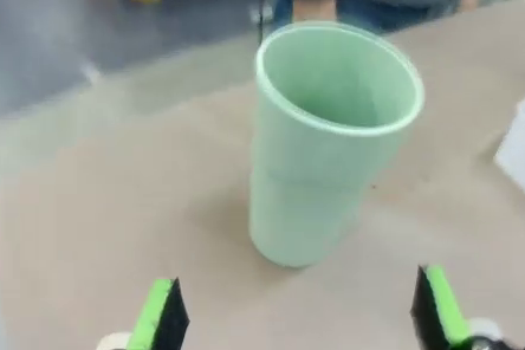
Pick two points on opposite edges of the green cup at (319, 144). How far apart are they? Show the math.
Actual size ≈ 7.6 cm
Endpoints: (252, 142), (396, 148)
Apparent size = √((396 − 252)² + (148 − 142)²) = 144 px
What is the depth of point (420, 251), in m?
0.34
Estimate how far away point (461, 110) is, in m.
0.46
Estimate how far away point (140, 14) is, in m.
1.88
